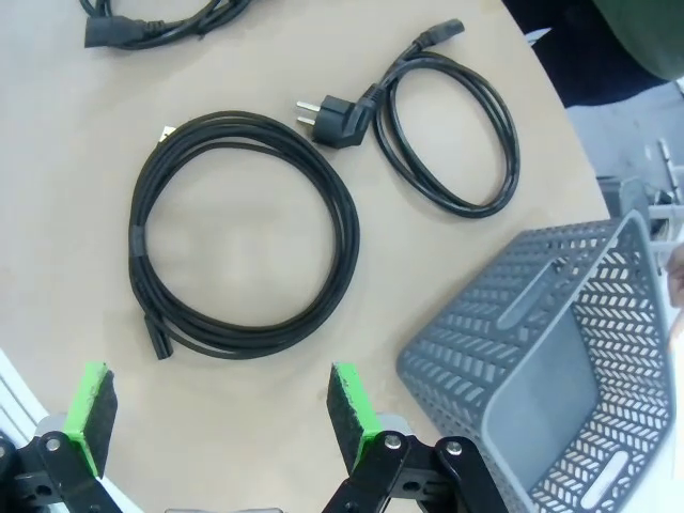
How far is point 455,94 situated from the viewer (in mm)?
329

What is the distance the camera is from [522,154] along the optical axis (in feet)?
1.170

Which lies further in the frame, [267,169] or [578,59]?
[578,59]

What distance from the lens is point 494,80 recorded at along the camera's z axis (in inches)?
13.54

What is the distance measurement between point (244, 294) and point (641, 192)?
1.533 metres

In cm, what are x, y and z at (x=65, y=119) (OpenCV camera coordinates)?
(-20.8, -10.9, 22.4)

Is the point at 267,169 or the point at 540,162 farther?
the point at 540,162

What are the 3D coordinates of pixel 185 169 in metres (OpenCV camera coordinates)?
(-0.113, -0.068, 0.258)

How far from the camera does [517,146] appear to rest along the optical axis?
1.101 ft

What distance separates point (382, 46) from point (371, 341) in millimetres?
255

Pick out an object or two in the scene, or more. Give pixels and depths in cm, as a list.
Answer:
- big coil (241, 249): 27.3 cm
- plug-ended coil (444, 128): 32.5 cm

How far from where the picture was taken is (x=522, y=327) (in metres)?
0.234

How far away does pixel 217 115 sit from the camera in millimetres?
244

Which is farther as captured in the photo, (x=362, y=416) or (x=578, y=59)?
(x=578, y=59)

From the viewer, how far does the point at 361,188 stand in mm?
302

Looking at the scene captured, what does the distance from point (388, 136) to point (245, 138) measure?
11.6cm

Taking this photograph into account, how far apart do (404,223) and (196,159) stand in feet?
0.562

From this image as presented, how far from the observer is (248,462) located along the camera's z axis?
0.278 metres
